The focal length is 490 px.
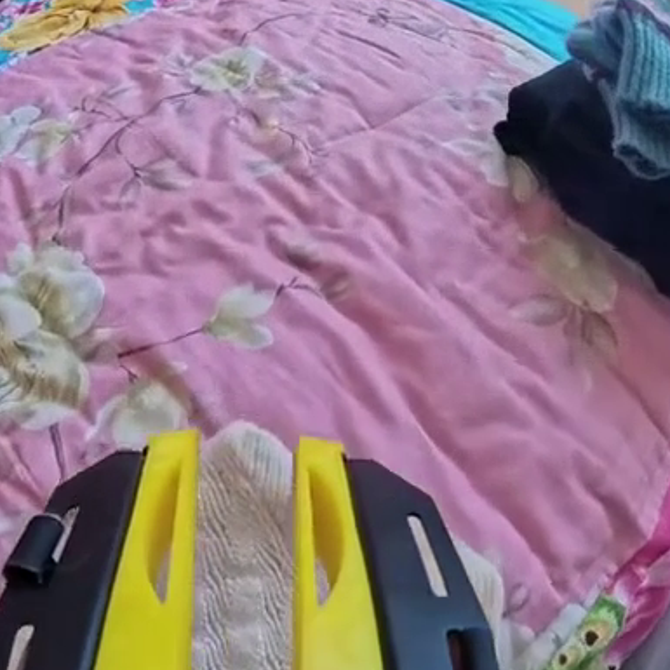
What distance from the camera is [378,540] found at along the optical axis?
8.7cm

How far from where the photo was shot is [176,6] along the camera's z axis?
21.71 inches

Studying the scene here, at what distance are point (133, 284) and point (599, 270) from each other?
0.343 meters

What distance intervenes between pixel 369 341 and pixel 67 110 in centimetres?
35.9

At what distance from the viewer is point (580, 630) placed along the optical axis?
0.791ft

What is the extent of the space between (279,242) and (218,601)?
0.230 m

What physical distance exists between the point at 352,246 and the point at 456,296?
7.7 cm

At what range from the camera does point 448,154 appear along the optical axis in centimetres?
40.8

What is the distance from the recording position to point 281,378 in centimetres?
27.7

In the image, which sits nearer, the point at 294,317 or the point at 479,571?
the point at 479,571

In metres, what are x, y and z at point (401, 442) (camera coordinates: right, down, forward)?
(0.037, 0.058, 0.265)

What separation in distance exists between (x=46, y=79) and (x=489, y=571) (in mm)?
591

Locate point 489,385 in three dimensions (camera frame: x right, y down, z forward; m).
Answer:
(0.093, 0.028, 0.287)

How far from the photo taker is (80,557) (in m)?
0.070

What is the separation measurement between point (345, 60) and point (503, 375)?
1.221ft

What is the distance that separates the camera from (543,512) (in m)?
0.255

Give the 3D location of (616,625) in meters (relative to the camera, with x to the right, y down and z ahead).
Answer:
(0.188, 0.170, 0.248)

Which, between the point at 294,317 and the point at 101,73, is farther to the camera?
the point at 101,73

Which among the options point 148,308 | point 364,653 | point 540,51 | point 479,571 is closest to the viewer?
point 364,653

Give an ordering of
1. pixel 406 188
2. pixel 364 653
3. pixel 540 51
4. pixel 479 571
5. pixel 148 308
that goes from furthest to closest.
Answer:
pixel 540 51, pixel 406 188, pixel 148 308, pixel 479 571, pixel 364 653

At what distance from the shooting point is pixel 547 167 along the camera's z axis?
1.265ft

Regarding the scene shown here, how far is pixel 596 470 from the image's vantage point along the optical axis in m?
0.271

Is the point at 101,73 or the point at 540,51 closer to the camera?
the point at 101,73
